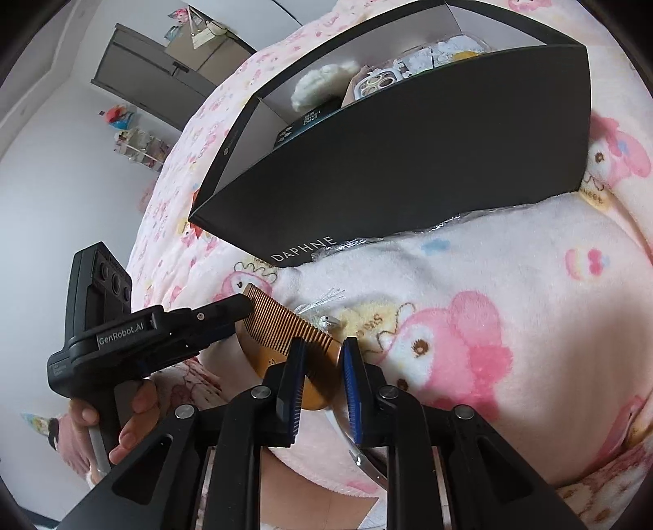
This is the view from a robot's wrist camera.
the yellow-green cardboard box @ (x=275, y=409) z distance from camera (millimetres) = Not visible
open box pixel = (x=408, y=162)
